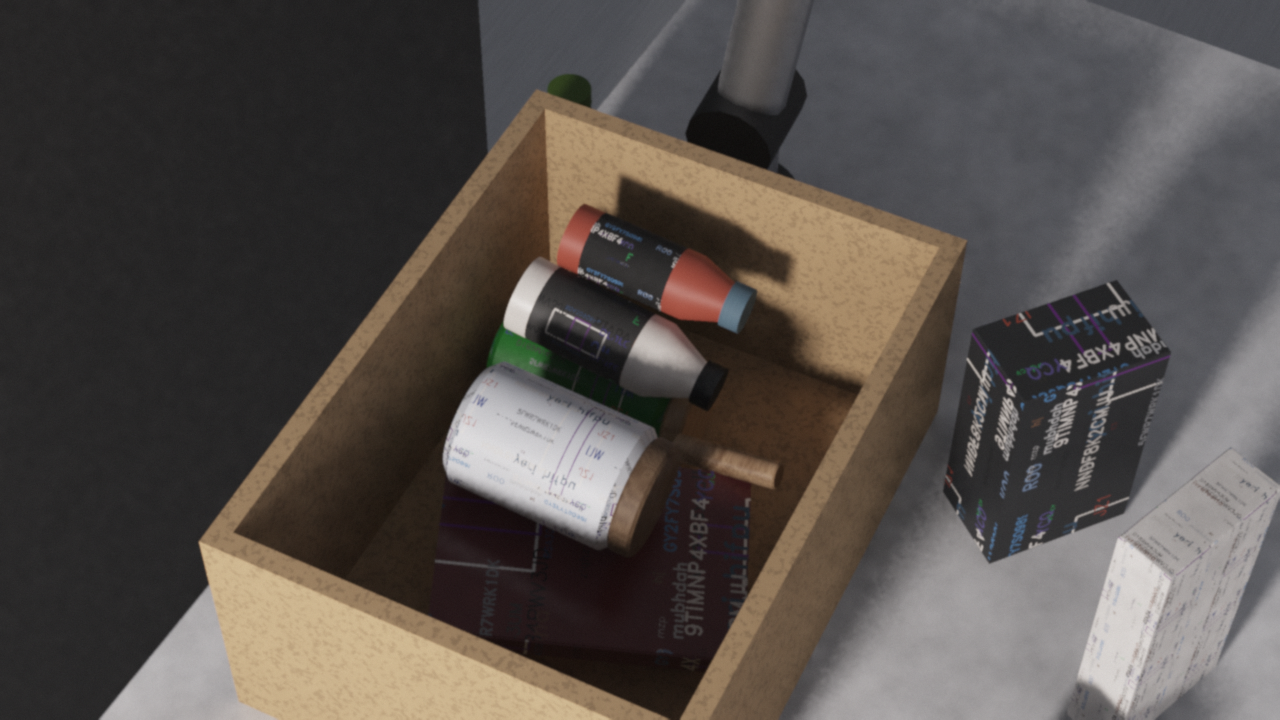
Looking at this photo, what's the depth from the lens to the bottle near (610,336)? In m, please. about 1.42 meters
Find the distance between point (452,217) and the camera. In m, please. about 1.42 meters
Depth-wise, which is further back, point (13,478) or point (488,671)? point (13,478)
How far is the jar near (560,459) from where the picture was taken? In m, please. about 1.33 meters
